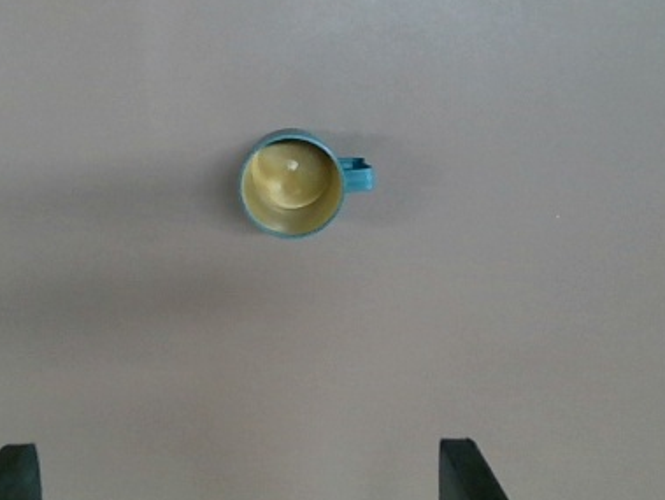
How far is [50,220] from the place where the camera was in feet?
2.00

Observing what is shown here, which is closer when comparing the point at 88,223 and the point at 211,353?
the point at 88,223

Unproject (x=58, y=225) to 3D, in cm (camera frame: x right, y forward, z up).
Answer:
(-25.4, 61.3, 2.3)

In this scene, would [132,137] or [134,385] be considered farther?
[134,385]

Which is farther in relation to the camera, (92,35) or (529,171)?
(529,171)

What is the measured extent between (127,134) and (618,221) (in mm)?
455

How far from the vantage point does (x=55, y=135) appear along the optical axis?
23.27 inches

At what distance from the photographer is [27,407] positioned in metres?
0.66

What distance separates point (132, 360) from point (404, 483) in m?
0.30

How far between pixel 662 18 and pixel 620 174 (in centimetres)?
13.9

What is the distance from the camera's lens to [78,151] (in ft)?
1.96

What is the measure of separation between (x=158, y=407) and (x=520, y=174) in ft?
1.34

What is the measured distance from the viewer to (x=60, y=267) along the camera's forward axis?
2.045 ft

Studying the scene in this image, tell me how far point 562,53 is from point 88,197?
44.2 cm

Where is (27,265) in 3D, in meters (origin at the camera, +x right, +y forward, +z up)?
(-0.287, 0.621, -0.015)

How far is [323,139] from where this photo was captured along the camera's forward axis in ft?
1.99

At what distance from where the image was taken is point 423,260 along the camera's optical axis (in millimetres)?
640

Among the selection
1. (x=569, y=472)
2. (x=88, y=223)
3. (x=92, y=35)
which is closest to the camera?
(x=92, y=35)

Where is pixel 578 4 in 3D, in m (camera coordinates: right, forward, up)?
(0.211, 0.586, 0.212)

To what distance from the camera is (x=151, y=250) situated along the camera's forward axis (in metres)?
0.62

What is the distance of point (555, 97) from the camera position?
1.990 ft

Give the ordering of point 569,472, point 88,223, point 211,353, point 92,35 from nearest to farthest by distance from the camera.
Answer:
point 92,35 < point 88,223 < point 211,353 < point 569,472

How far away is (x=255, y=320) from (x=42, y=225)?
21.7cm
